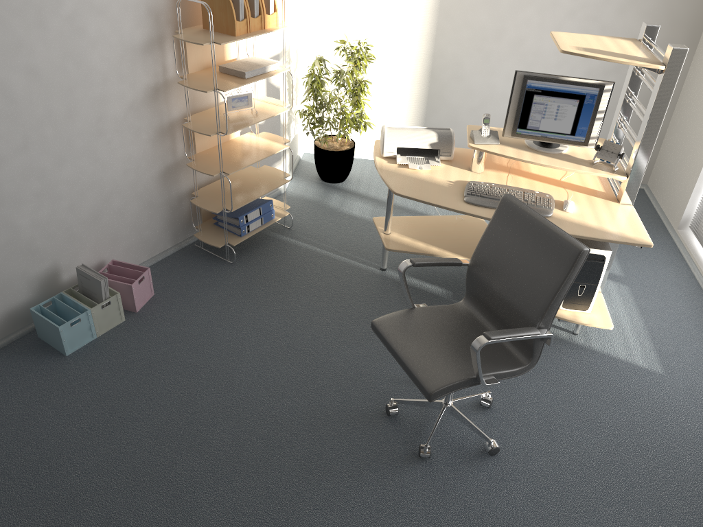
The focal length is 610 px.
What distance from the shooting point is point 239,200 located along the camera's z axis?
3841mm

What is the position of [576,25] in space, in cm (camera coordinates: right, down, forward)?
(169, -180, 458)

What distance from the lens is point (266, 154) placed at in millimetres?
3835

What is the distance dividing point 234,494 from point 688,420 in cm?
222

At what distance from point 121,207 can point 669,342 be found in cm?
326

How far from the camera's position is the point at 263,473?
2.63 metres

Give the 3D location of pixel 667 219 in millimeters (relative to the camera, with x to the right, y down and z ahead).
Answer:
(2436, -341, 4691)

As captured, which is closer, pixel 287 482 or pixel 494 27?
pixel 287 482

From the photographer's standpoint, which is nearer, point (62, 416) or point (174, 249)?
point (62, 416)

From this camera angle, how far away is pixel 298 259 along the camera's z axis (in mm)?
4012

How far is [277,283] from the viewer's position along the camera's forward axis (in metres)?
3.77

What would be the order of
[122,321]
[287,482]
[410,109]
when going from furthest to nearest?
1. [410,109]
2. [122,321]
3. [287,482]

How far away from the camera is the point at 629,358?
3.37m

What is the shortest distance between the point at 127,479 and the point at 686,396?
2749 millimetres

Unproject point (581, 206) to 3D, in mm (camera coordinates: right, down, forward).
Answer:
(1235, -304, 3265)

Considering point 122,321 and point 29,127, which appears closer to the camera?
point 29,127

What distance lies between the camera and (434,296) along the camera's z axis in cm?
375

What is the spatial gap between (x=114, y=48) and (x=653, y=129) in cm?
278

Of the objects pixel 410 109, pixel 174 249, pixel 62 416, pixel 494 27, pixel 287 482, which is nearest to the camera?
pixel 287 482

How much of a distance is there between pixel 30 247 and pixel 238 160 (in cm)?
126

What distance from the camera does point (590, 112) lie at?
3306 mm

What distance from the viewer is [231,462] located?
2.66m

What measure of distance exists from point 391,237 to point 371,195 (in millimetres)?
1117
